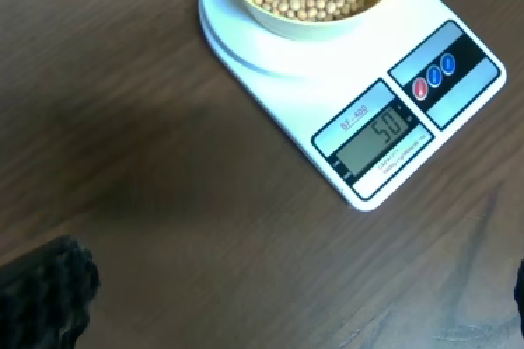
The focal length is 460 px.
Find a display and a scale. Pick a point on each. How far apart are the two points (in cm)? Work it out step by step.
Display: at (383, 132), depth ≈ 30.5 cm
Scale: at (370, 94), depth ≈ 31.1 cm
Difference in the image plane ≈ 2.7 cm
Depth difference = 31.1 - 30.5 = 0.6 cm
Total distance = √(difference in the image plane² + depth difference²) = √(2.7² + 0.6²) = 2.8 cm
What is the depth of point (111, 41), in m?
0.342
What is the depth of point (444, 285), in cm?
28.9
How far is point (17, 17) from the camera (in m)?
0.346
